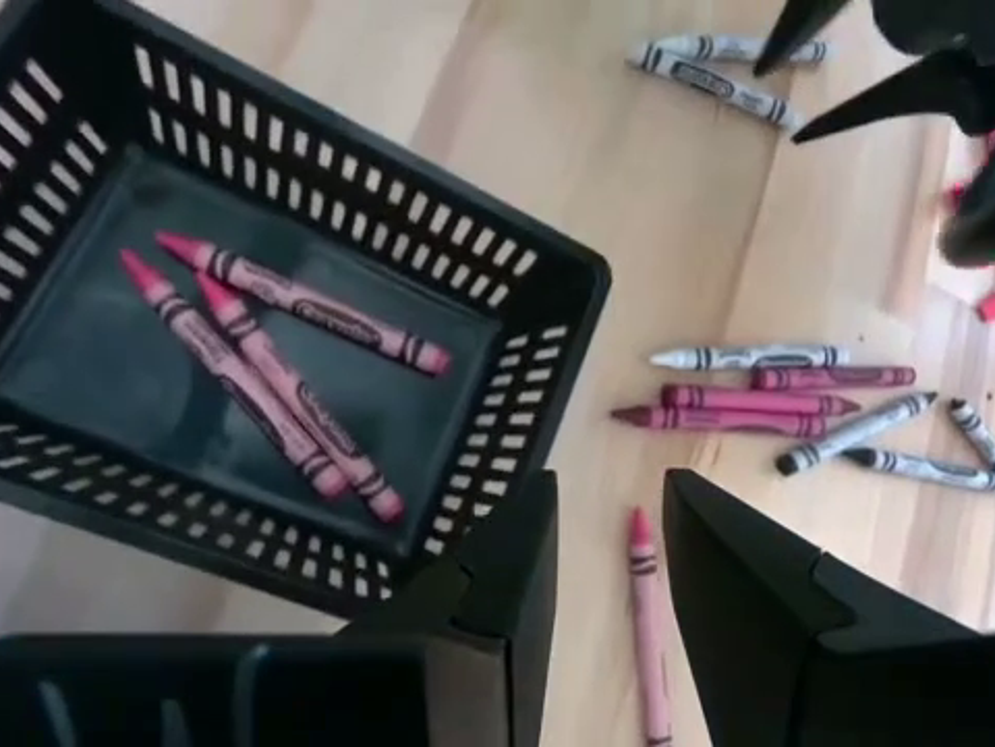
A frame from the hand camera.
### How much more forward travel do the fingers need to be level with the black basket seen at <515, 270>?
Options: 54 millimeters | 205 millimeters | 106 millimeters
106 millimeters

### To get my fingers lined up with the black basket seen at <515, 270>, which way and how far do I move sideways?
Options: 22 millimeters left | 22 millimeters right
22 millimeters left

